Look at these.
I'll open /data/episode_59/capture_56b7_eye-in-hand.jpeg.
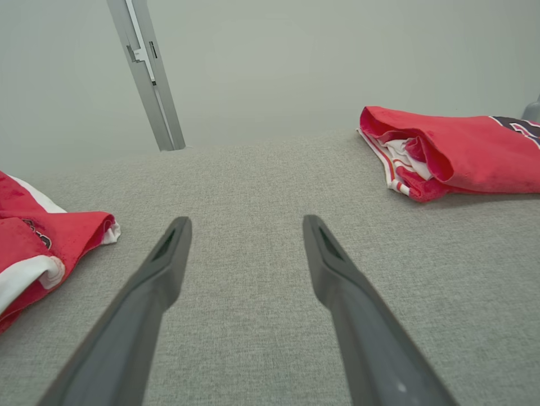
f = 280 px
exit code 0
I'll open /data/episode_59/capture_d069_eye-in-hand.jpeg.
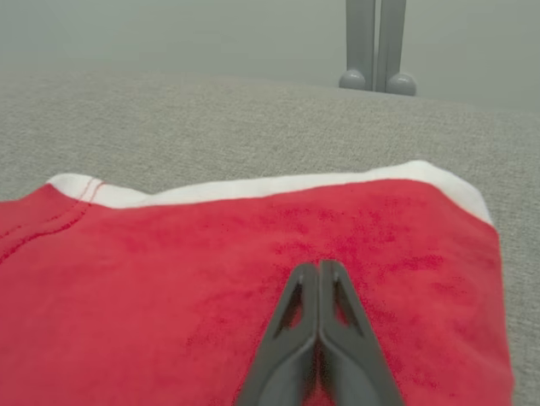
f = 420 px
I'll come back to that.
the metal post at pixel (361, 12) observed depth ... 552 mm.
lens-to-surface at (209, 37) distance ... 664 mm.
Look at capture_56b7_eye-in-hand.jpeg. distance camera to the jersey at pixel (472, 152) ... 260 mm.
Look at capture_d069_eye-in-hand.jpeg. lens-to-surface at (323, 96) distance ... 294 mm.
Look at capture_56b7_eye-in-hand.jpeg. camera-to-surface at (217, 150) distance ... 408 mm.
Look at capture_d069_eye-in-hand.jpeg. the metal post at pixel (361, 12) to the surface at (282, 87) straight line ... 312 mm.
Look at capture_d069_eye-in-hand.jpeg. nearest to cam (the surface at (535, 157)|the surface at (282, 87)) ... The surface at (535, 157).
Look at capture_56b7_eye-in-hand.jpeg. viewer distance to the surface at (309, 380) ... 157 mm.
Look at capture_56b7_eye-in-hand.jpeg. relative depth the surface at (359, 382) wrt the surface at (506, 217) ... -184 mm.
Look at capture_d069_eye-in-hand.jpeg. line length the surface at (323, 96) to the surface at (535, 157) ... 139 mm.
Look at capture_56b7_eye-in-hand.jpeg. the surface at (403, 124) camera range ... 310 mm.
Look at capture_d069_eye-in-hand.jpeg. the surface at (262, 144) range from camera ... 244 mm.
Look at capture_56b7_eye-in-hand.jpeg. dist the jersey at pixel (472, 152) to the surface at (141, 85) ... 668 mm.
